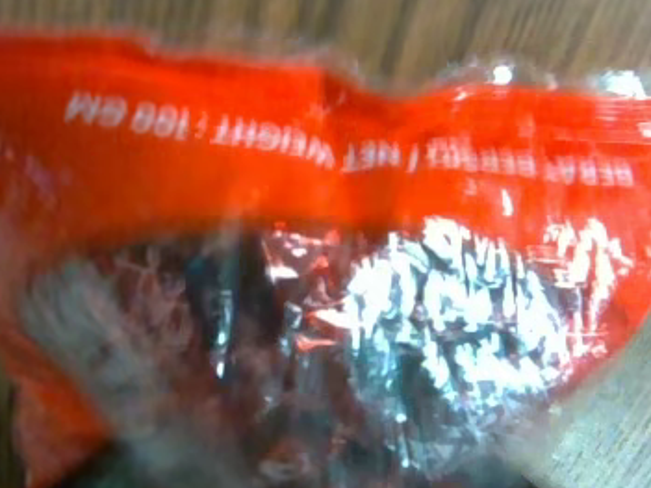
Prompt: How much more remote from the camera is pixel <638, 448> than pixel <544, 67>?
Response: Approx. 3.9 cm.

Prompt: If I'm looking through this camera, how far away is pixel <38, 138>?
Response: Approx. 8.5 cm.

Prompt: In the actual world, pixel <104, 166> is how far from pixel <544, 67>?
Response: Approx. 6.7 cm.

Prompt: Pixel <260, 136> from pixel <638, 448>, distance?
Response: Approx. 10.6 cm.

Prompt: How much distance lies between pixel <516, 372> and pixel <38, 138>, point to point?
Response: Approx. 8.2 cm.

